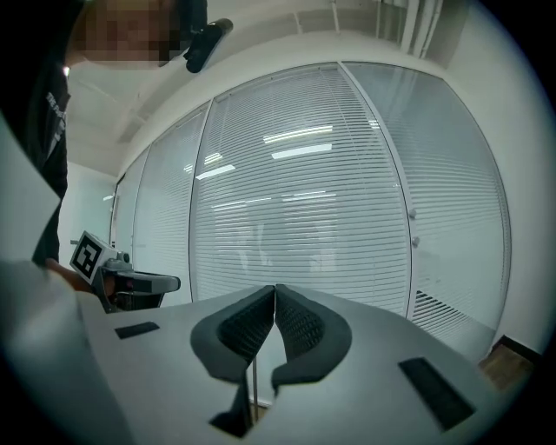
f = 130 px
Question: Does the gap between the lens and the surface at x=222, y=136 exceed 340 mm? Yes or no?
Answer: Yes

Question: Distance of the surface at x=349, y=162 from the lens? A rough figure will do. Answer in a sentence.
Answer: I'd estimate 521 mm.

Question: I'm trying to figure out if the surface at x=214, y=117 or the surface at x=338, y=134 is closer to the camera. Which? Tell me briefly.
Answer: Looks like the surface at x=338, y=134.

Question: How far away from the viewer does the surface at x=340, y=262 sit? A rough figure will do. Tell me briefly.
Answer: 487 mm, roughly.

